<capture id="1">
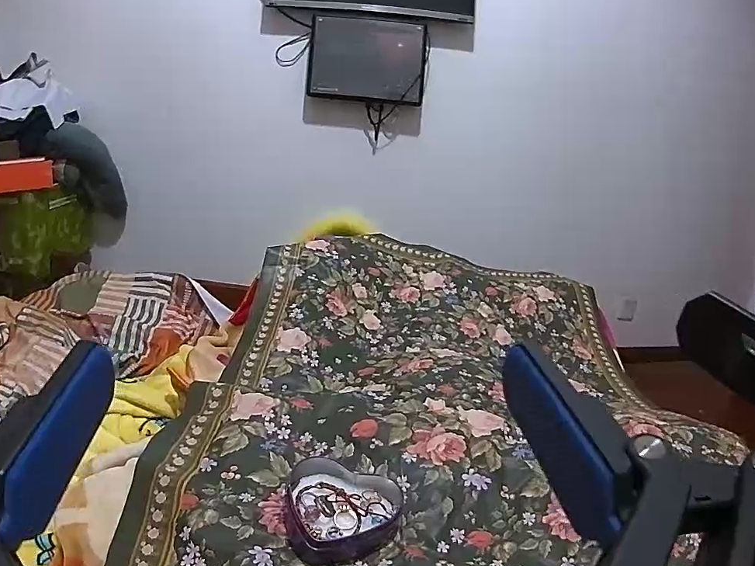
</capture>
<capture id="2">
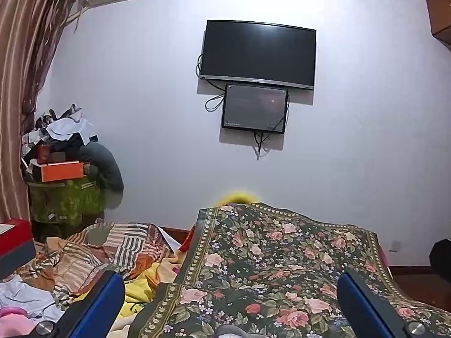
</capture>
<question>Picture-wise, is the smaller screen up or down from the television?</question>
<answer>down</answer>
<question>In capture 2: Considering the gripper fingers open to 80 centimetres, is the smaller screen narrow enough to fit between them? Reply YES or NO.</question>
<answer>YES</answer>
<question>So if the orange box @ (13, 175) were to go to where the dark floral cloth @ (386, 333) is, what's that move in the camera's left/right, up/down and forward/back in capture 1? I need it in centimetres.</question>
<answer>right 112.2 centimetres, then down 34.0 centimetres, then back 52.9 centimetres</answer>
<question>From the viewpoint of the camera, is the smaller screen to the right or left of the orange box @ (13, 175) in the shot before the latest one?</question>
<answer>right</answer>
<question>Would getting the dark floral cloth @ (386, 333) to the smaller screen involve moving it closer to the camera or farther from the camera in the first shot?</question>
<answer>farther</answer>
